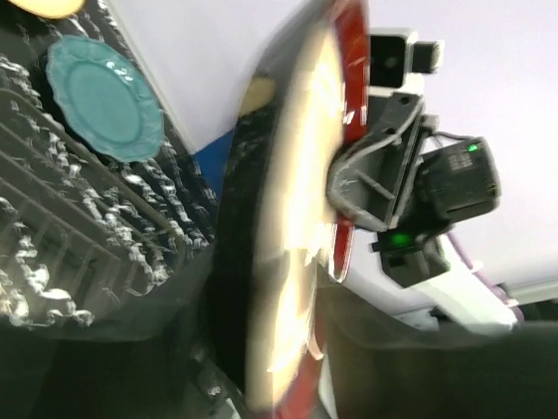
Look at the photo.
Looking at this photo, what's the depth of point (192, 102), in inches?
31.4 inches
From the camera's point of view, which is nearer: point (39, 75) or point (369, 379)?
point (369, 379)
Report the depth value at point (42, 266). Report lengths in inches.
16.5 inches
